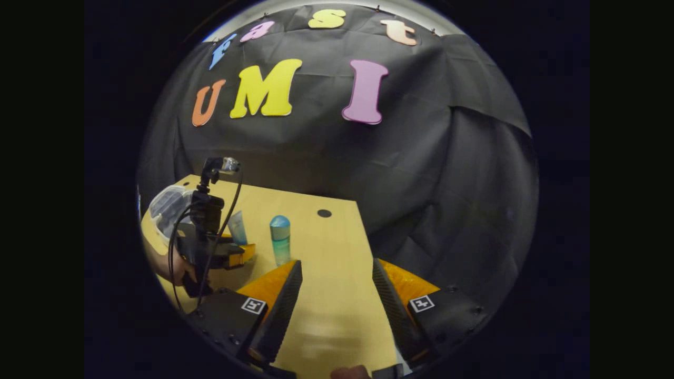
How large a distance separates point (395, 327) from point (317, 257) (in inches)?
14.89

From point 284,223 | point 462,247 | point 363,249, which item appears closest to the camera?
point 284,223

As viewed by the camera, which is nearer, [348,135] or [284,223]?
[284,223]

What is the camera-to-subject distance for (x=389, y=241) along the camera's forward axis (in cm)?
96.1

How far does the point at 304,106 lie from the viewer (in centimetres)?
58.5

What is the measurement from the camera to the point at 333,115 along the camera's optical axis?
0.603 m

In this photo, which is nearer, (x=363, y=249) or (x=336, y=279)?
(x=336, y=279)

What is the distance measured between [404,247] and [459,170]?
2.017 ft

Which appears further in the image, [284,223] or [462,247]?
[462,247]

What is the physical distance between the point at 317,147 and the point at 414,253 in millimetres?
861

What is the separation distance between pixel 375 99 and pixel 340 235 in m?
0.613

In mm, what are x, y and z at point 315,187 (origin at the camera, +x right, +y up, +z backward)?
(-81, 93, -777)

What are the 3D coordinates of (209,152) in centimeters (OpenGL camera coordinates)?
(-65.3, 32.0, -70.3)

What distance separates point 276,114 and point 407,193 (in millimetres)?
736

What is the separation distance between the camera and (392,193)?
79.6cm

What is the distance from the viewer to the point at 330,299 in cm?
31.5

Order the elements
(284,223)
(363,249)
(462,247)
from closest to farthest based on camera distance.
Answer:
1. (284,223)
2. (363,249)
3. (462,247)

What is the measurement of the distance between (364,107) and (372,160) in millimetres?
261

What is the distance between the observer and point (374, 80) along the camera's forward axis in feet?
1.713

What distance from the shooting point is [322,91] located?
0.552m

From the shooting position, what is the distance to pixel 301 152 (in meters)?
0.689

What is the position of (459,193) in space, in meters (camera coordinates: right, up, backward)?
(0.605, 0.063, -0.664)

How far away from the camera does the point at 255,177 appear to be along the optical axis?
756mm
